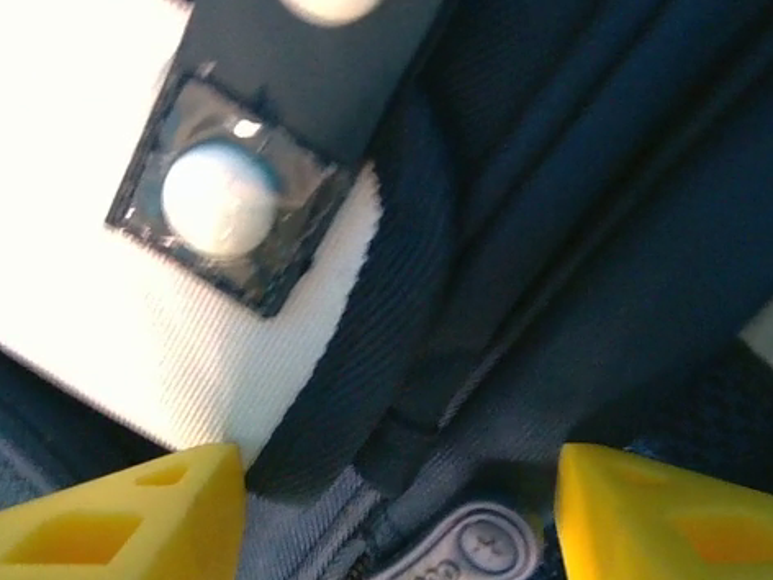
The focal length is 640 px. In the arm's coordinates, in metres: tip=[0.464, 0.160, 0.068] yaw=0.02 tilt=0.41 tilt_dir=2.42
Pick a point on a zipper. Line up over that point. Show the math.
Zipper: pixel (482, 549)
Going straight down, the gripper lands at: (398, 474)
Error right in the picture ~ 0.013 m
Error up in the picture ~ -0.011 m
Picture right, in the arm's axes = (cos(yaw), sin(yaw)) = (cos(0.02), sin(0.02)) = (1.000, 0.020)
Picture up, in the arm's axes = (-sin(yaw), cos(yaw)) = (-0.020, 1.000)
Move = error right * picture right + error up * picture up = 0.013 * (1.000, 0.020) + (-0.011) * (-0.020, 1.000) = (0.013, -0.011) m
New position = tip + move = (0.464, 0.160) + (0.013, -0.011) = (0.477, 0.149) m
Distance to move = sqrt(0.013**2 + (-0.011)**2) = 0.017 m
Lined up to begin with (within 0.02 m)? 0.017 < 0.02, so yes
